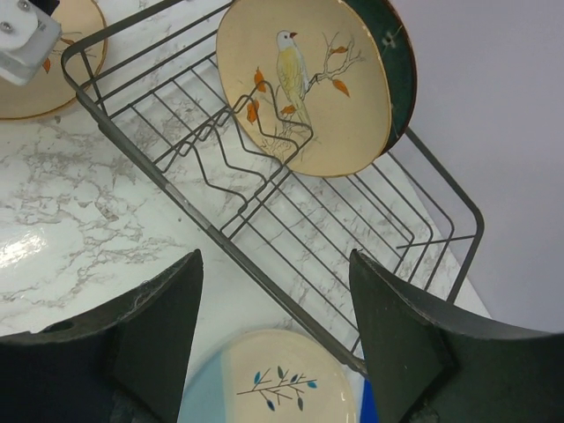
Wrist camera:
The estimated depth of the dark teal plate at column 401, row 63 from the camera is eleven inches.
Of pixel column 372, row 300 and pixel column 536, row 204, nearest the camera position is pixel column 372, row 300.
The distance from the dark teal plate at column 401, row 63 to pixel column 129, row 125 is eleven inches.
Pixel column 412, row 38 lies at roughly seventeen inches from the camera.
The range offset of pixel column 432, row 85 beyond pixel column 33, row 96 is four inches.
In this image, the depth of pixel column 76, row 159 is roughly thirteen inches.
